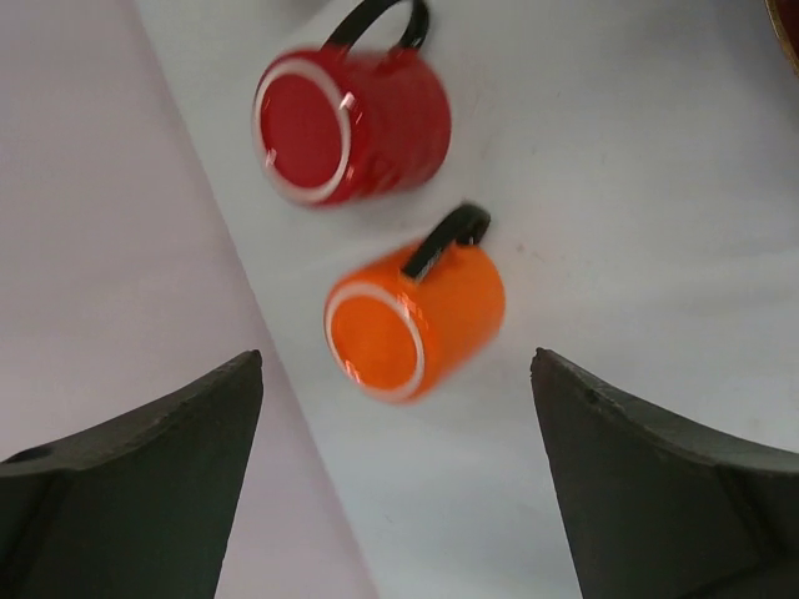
- How much does the wrist need to advance for the fingertips to be even with the orange mug at <416, 322>? Use inches.
= 2.7
- Left/right offset of the orange mug at <416, 322> with respect to the end effector? Use inches.
= right: 0.4
